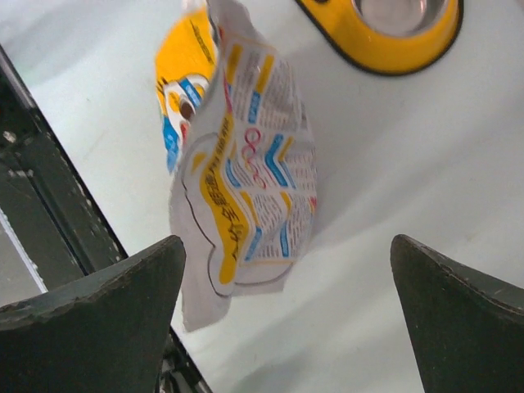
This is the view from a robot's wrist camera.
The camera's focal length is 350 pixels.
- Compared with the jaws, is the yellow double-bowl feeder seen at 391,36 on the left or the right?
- right
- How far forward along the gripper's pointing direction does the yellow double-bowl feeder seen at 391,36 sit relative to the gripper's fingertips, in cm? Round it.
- about 40 cm
